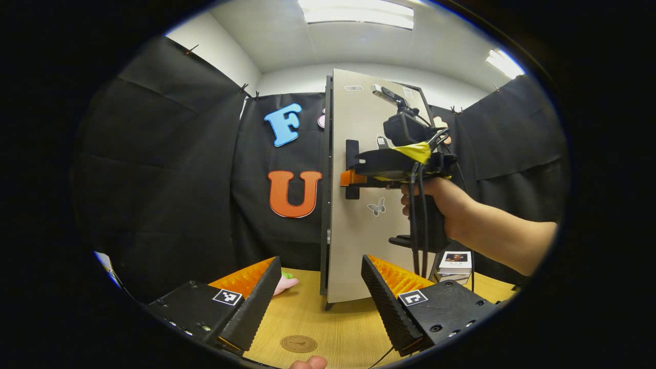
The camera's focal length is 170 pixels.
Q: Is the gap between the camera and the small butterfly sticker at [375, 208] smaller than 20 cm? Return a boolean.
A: false
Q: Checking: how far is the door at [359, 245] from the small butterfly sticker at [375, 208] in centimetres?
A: Roughly 11.7 cm in a straight line.
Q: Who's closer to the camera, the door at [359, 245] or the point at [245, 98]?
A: the door at [359, 245]
